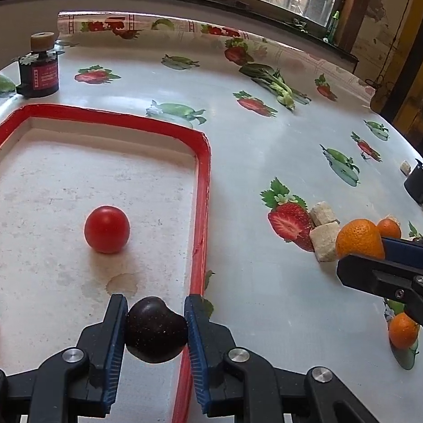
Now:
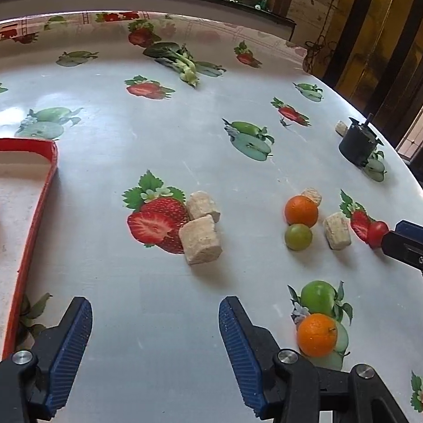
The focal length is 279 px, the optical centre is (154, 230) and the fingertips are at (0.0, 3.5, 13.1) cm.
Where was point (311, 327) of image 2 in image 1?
[403, 321]
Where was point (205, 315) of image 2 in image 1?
[332, 304]
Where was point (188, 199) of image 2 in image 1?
[314, 207]
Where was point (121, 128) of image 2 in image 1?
[242, 135]
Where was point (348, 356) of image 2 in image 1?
[417, 354]
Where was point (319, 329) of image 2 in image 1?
[409, 322]
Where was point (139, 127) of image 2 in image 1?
[257, 138]
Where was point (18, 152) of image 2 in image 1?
[161, 135]
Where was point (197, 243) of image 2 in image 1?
[331, 243]
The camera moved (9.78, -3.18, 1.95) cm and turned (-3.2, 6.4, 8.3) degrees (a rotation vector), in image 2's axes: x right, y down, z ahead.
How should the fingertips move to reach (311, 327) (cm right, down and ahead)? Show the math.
Match in image 1: (403, 321)
Lens distortion: too large to triangulate
Depth by eye ≈ 17.4 cm
Right of the camera ≈ 11.7 cm
Down from the camera ≈ 7.2 cm
From the fingertips = (right, down, depth) − fingertips = (11.7, 7.2, 17.4) − (0.0, 3.5, 13.1) = (11.7, 3.7, 4.3) cm
Between the fingers? no
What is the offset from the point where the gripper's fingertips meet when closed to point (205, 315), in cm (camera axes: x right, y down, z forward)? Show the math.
Match in image 1: (332, 304)
Lens distortion: too large to triangulate
Depth by eye ≈ 19.6 cm
Right of the camera ≈ 3.7 cm
Down from the camera ≈ 6.2 cm
From the fingertips = (right, down, depth) − fingertips = (3.7, 6.2, 19.6) − (0.0, 3.5, 13.1) = (3.7, 2.7, 6.5) cm
Between the fingers? no
